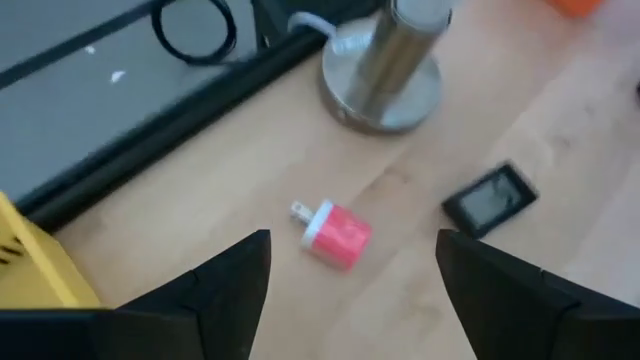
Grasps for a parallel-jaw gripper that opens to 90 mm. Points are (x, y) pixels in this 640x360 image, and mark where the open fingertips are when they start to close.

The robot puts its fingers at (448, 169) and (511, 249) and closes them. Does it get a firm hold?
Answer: Yes

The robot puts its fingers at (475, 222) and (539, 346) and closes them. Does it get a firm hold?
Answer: No

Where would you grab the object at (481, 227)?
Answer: [[462, 171], [513, 235]]

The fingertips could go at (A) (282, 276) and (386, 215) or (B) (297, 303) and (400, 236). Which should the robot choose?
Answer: A

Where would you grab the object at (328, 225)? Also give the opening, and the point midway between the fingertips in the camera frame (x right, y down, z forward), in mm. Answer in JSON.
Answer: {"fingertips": [[295, 217], [372, 262]], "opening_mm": 56, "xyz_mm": [7, 36, 206]}

